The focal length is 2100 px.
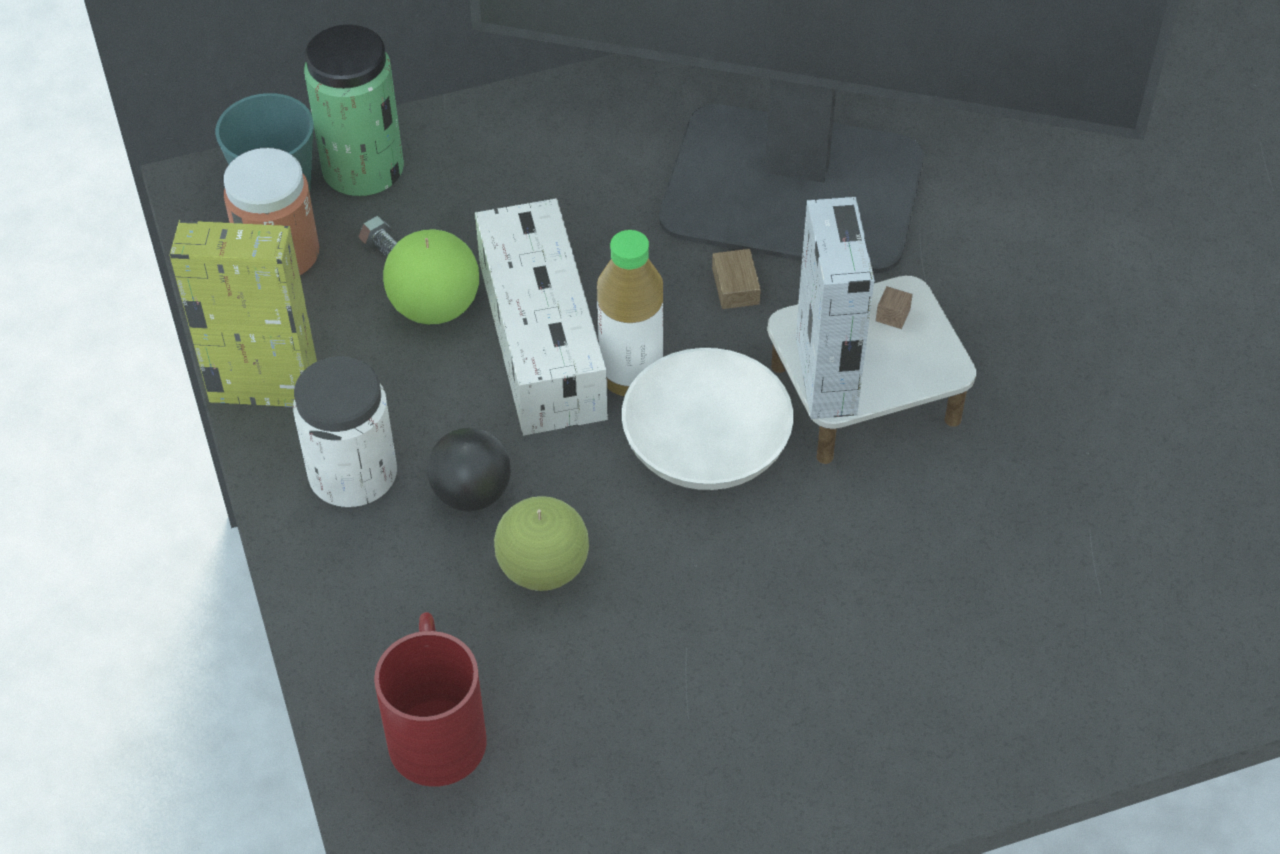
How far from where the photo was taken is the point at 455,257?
1.770m

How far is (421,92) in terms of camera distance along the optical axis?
2.231m

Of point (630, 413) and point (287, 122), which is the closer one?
point (630, 413)

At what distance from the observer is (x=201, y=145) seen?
218.7cm

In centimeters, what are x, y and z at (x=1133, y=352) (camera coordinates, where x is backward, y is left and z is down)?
(-179.3, -42.1, -6.4)

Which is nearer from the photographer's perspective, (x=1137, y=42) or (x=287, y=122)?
(x=1137, y=42)

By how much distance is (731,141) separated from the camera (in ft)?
6.348

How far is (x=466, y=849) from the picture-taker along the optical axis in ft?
4.971

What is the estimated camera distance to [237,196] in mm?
1769

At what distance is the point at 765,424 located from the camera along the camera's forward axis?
1732mm

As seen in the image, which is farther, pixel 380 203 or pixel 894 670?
pixel 380 203

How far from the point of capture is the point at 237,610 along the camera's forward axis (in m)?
2.625

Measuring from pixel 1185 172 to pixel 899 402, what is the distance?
43.2 cm

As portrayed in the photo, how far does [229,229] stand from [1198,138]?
901 mm

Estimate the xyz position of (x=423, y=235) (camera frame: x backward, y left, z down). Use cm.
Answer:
(-178.0, 18.3, -16.2)

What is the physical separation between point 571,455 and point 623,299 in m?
0.143

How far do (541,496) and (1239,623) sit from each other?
0.550m

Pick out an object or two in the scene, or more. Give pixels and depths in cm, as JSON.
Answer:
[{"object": "ball", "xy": [468, 469], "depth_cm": 164.7}, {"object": "box", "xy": [244, 309], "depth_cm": 166.4}]
